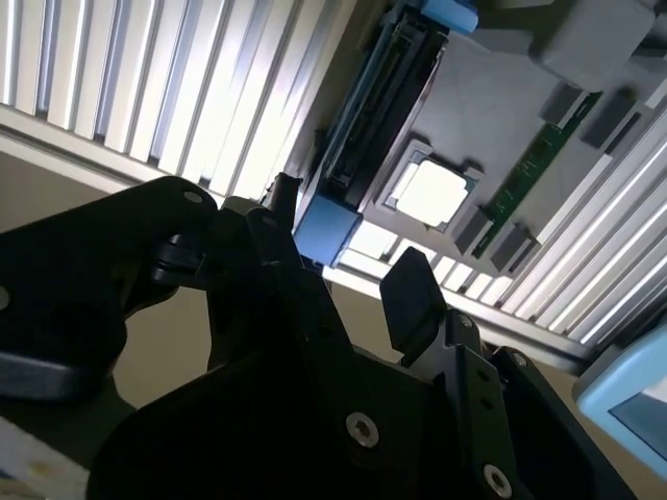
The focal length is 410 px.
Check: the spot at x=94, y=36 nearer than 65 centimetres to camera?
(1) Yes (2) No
(1) Yes
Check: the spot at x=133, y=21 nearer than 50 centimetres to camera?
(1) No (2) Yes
(2) Yes
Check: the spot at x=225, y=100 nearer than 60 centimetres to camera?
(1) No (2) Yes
(2) Yes
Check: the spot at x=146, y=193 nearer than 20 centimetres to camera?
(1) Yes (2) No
(1) Yes
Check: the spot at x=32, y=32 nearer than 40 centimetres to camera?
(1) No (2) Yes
(2) Yes
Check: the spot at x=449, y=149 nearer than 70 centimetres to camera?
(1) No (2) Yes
(2) Yes
